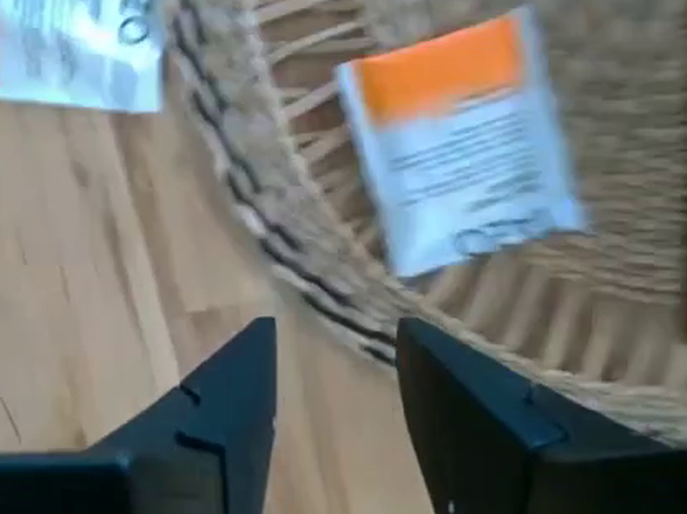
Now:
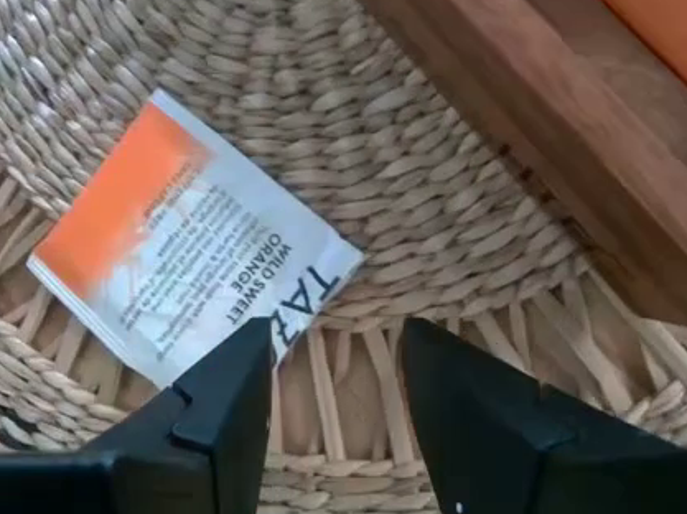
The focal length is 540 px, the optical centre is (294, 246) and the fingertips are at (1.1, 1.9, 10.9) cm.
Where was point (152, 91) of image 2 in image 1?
[520, 3]
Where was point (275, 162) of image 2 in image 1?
[565, 122]
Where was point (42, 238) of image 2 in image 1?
[360, 51]
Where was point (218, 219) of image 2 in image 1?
[507, 136]
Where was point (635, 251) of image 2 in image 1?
out of view
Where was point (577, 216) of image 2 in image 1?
out of view
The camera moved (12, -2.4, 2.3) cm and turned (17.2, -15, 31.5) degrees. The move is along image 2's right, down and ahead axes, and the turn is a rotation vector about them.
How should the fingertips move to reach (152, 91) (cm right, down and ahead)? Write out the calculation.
Match in image 1: (520, 3)
Lens distortion: small
With the camera's turn undone = (520, 3) rotated by (-17.2, 15, -31.5) degrees = (536, 40)
Disparity in x = 536 - 152 = 384 px
Pixels from centre = 536 - 294 = 242 px
Depth = (focal length * move right - pixels from centre * move ahead) / disparity = (540 * 12 - 242 * 2.3) / 384 = (6480 - 556.6) / 384 = 5923.4 / 384 = 15.4 cm
Right of the camera = (x - centre x) * depth / focal length = (152 - 294) * 15.4 / 540 = -4.0 cm
Down from the camera = (y - centre y) * depth / focal length = (91 - 246) * 15.4 / 540 = -4.4 cm
From the fingertips = (right, down, depth) - fingertips = (-4.0, -4.4, 15.4) - (1.1, 1.9, 10.9) = (-5.1, -6.3, 4.5) cm
Between the fingers? no
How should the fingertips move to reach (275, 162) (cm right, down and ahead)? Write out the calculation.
Match in image 1: (565, 122)
Lens distortion: small
With the camera's turn undone = (565, 122) rotated by (-17.2, 15, -31.5) degrees = (661, 98)
Disparity in x = 661 - 275 = 386 px
Pixels from centre = 661 - 294 = 367 px
Depth = (focal length * move right - pixels from centre * move ahead) / disparity = (540 * 12 - 367 * 2.3) / 386 = (6480 - 844.1) / 386 = 5635.9 / 386 = 14.6 cm
Right of the camera = (x - centre x) * depth / focal length = (275 - 294) * 14.6 / 540 = -0.5 cm
Down from the camera = (y - centre y) * depth / focal length = (162 - 246) * 14.6 / 540 = -2.3 cm
From the fingertips = (right, down, depth) - fingertips = (-0.5, -2.3, 14.6) - (1.1, 1.9, 10.9) = (-1.6, -4.2, 3.7) cm
Between the fingers? no
